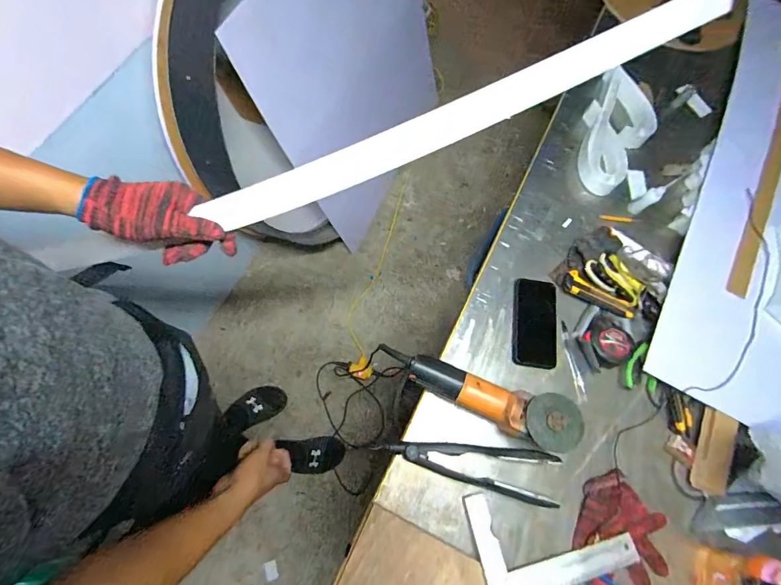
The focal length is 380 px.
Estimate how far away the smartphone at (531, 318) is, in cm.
72.3
